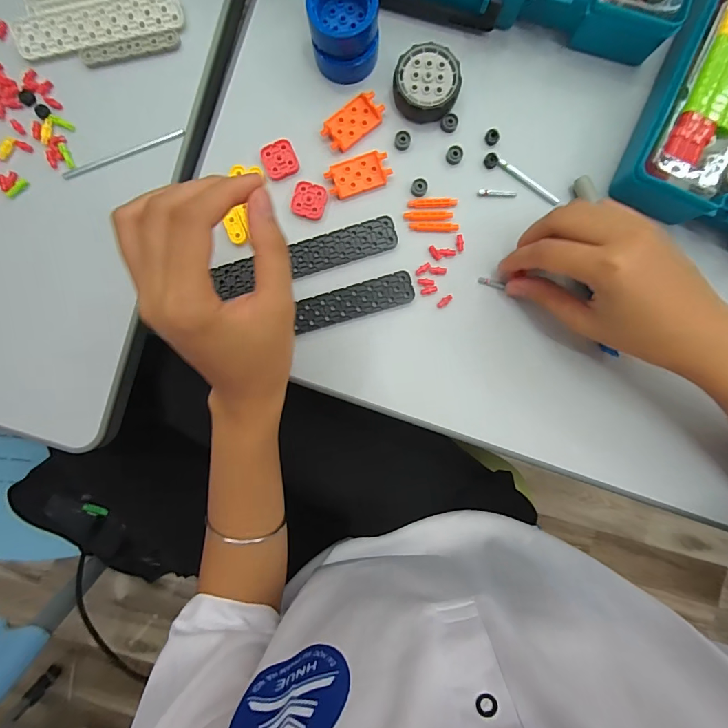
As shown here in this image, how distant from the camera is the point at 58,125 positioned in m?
0.311

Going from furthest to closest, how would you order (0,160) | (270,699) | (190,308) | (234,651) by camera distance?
(0,160) > (234,651) > (270,699) > (190,308)

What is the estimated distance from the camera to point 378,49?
0.306 metres

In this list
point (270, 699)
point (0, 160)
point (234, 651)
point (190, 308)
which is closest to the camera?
point (190, 308)

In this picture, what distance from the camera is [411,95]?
0.291 metres

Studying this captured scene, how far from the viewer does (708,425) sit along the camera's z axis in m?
0.304

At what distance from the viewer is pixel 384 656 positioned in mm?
235

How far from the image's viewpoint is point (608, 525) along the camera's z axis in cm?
95.8

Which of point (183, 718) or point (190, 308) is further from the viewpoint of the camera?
point (183, 718)

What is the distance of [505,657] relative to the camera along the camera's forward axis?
0.222 m

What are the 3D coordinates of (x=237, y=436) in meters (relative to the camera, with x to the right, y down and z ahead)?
(-0.083, 0.047, 0.261)

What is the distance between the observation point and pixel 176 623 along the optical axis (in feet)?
1.024

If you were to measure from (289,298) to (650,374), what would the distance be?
276 millimetres

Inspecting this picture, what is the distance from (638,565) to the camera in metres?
0.933

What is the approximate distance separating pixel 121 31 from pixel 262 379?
0.297 m

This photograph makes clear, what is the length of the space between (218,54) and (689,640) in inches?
19.63

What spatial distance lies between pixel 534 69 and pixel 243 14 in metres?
0.229

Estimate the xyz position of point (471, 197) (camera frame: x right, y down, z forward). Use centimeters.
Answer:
(8.4, -13.0, 31.0)

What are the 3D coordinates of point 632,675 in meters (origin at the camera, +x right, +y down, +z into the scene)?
(0.136, 0.158, 0.202)

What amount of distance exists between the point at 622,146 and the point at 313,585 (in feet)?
1.401

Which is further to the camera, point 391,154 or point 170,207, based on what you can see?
point 391,154

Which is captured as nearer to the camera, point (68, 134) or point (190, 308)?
point (190, 308)
